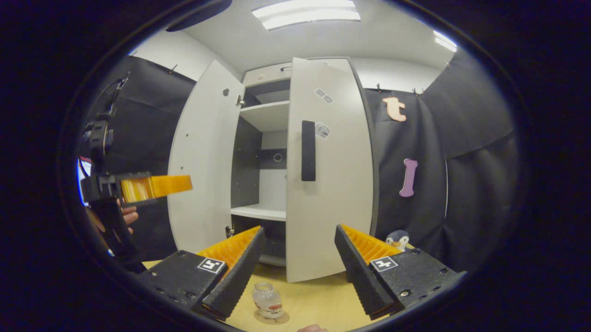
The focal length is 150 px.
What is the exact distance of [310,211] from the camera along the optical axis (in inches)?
14.06

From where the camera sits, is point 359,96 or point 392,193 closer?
point 359,96

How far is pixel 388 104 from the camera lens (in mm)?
928

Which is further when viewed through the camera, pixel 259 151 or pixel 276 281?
pixel 259 151

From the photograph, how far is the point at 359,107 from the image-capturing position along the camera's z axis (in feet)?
1.398

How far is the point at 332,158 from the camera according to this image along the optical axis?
0.392 meters

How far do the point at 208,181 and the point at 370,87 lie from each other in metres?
1.440

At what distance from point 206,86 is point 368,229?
0.719 metres

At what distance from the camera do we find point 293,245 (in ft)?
1.093

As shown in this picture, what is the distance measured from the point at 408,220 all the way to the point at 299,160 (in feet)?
3.394

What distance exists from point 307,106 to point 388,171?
30.96 inches

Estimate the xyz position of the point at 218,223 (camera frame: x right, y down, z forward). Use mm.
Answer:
(-282, 220, 449)

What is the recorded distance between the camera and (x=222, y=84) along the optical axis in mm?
406

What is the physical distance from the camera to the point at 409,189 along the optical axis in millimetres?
822

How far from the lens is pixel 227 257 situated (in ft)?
0.272

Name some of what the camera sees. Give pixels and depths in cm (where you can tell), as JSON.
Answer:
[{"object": "white cabinet", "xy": [265, 212]}, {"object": "black handle", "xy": [308, 150], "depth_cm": 35.5}, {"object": "round coaster", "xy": [281, 318]}, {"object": "small penguin toy", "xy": [397, 240], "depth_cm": 45.4}, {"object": "small clear bottle", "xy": [267, 299]}]

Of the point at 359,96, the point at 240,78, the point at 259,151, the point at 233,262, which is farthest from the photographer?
the point at 259,151

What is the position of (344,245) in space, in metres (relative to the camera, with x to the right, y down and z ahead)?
(0.043, 0.076, 0.111)
